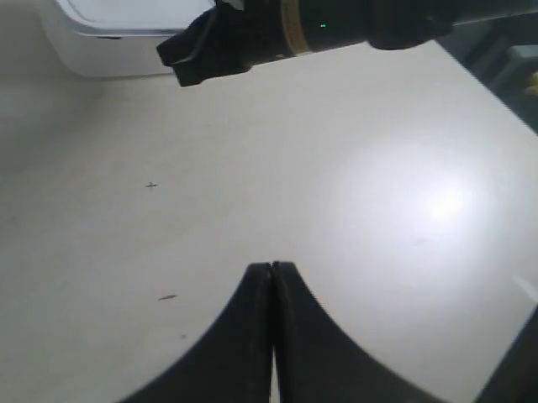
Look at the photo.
The arm brings its fingertips to the lid at (94, 25) by translating the gripper 0.15 meters left, 0.07 meters up and 0.28 meters forward.
